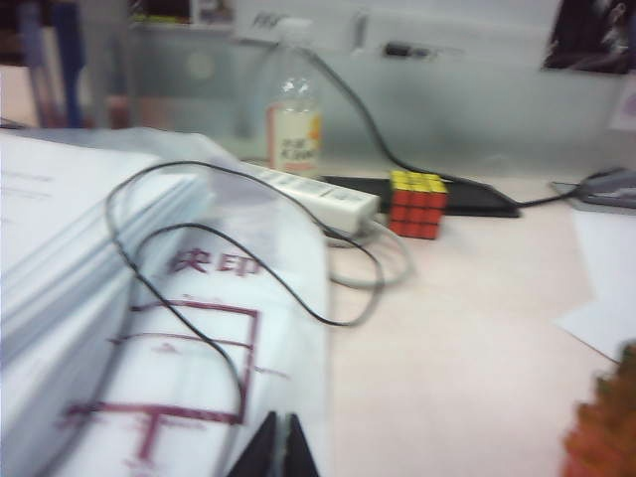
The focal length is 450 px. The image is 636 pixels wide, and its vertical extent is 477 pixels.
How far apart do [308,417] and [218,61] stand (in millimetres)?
479

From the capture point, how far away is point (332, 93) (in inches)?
24.79

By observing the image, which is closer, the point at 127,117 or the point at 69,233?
the point at 69,233

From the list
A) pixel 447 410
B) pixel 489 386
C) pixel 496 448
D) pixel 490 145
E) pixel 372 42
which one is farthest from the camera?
pixel 372 42

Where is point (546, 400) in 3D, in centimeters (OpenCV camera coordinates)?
(15.1, 11.1, 31.2)

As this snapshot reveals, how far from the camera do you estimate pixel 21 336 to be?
22.8 centimetres

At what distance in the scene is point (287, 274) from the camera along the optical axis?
1.213ft

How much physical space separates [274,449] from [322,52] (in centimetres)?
58.7

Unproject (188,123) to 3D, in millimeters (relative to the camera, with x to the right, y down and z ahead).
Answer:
(-190, -160, 623)

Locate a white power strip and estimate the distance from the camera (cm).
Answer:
(318, 195), 48.0 cm

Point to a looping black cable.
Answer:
[263, 265]

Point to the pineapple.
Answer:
(601, 428)

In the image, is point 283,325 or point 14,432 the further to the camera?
point 283,325

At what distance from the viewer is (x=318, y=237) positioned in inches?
16.56

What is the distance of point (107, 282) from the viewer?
280mm

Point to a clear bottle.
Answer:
(295, 119)

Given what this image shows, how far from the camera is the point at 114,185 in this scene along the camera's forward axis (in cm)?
35.7

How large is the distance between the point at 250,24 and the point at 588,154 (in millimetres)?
593

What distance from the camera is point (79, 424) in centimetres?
23.2

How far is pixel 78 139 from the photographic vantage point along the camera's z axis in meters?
0.451

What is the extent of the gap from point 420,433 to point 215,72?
1.657ft
